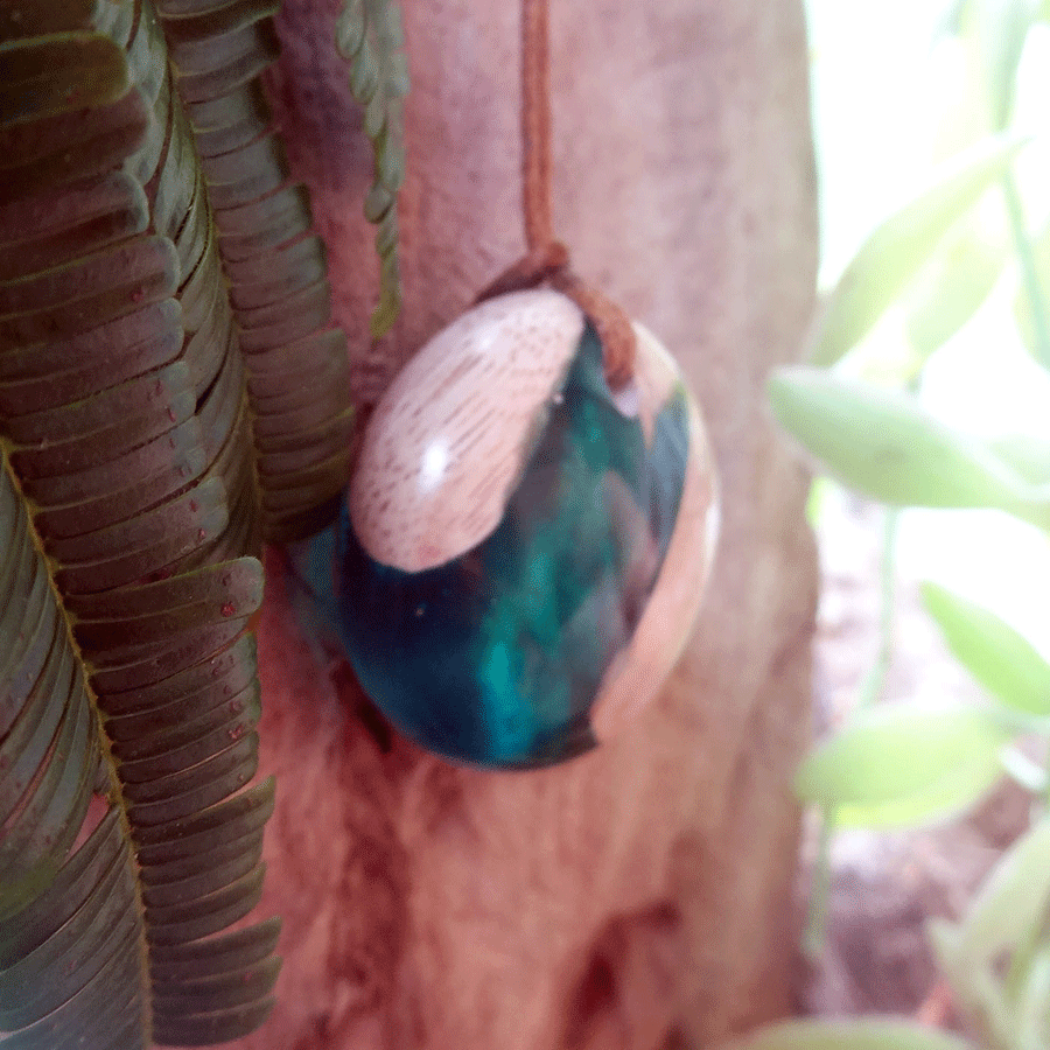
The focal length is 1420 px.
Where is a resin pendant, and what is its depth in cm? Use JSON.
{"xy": [519, 536], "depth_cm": 11.2}
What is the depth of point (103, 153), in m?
0.09
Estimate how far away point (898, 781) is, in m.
0.17
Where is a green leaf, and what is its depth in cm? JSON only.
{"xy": [904, 246], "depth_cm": 15.3}
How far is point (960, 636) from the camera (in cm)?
16.0
